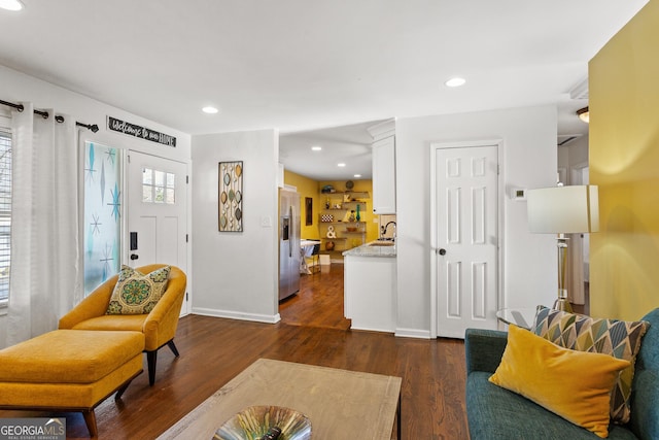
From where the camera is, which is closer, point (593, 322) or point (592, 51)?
point (593, 322)

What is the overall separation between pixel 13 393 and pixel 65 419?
14.0 inches

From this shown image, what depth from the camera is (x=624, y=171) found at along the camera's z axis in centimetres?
188

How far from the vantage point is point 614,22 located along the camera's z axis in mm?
1864

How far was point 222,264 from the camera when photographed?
4242 millimetres

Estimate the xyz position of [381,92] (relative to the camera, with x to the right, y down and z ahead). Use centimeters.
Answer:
(47, -115, 288)

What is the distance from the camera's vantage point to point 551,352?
1407mm

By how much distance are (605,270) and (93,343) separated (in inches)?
130

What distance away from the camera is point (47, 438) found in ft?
6.00

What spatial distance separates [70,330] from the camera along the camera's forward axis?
2.30 metres

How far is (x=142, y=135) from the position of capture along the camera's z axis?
12.0ft

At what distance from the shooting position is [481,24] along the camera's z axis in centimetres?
189

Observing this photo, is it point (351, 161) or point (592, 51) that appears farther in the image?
point (351, 161)

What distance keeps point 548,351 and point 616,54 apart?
187 cm

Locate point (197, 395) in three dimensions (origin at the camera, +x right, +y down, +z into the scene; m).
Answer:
(-0.95, 1.26, 2.31)

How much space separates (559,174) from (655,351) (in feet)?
14.5

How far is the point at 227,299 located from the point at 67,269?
1.85 metres

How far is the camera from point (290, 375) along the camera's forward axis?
168 cm

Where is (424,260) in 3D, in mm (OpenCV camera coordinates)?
(1038, 438, 3490)

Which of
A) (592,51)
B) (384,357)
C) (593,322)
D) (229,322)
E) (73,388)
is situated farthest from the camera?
(229,322)

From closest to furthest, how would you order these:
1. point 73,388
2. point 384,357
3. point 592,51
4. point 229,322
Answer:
point 73,388, point 592,51, point 384,357, point 229,322

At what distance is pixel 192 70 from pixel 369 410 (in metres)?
2.56

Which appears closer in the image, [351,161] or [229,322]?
[229,322]
